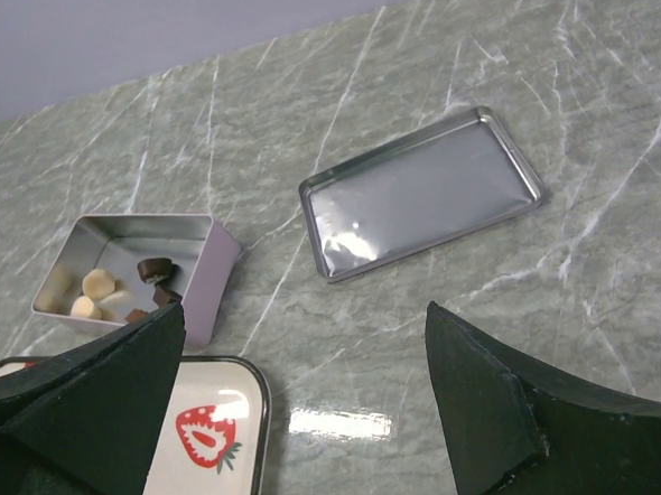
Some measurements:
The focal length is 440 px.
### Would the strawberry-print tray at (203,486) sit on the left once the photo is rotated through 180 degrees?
No

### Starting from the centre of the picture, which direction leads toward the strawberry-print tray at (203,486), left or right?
Left

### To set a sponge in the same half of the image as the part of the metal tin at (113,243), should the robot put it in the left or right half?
Left

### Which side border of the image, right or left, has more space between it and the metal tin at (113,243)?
Right

